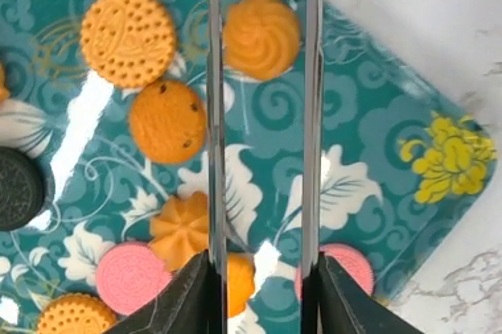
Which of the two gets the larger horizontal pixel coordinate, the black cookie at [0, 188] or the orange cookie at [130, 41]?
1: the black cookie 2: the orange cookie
2
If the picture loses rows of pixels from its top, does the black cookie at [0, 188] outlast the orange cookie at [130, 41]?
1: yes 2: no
1
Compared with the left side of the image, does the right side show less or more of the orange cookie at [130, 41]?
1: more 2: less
2
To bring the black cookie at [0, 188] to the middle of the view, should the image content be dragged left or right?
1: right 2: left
1
